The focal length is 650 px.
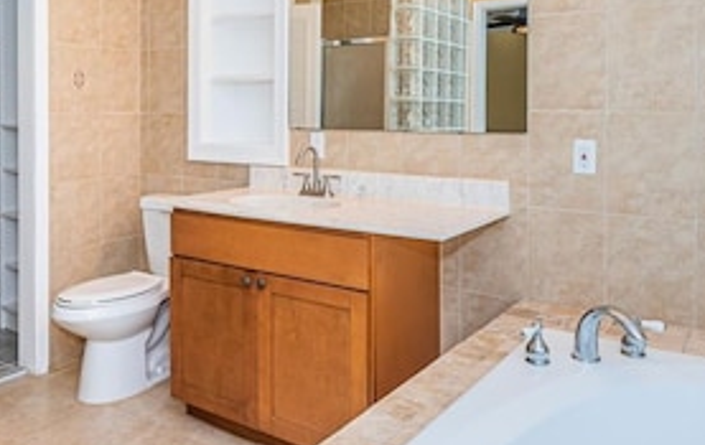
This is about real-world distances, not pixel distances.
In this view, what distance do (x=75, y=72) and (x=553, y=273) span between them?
7.24ft

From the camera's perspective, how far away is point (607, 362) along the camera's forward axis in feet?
5.65

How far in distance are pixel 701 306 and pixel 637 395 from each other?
0.51m

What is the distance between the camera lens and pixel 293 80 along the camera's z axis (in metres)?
2.66

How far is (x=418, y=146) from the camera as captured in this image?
2.40 m

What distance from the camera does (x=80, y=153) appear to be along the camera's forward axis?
9.68 feet

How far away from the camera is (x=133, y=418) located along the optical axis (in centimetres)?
260

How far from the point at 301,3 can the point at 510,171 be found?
1.10 m

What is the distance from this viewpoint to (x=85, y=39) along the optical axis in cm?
287

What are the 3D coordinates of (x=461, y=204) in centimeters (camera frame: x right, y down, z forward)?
(37, -8, 231)

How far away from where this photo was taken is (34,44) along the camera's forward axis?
2.70m

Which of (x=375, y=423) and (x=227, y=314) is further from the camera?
(x=227, y=314)

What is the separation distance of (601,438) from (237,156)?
183 cm

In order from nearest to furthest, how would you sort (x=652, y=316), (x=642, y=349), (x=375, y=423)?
(x=375, y=423), (x=642, y=349), (x=652, y=316)

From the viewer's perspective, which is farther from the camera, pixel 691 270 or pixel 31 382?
pixel 31 382

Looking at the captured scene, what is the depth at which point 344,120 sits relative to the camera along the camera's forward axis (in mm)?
2565

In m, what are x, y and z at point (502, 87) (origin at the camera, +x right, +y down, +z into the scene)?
(0.50, -0.47, 2.18)

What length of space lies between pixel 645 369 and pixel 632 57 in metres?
0.90

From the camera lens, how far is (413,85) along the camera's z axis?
2.38m

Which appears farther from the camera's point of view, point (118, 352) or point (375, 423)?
point (118, 352)

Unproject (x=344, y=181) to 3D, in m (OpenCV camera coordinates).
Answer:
(-0.04, -0.18, 2.57)

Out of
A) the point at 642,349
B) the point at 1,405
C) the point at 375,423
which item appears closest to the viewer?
the point at 375,423

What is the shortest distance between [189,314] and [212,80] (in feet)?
3.61
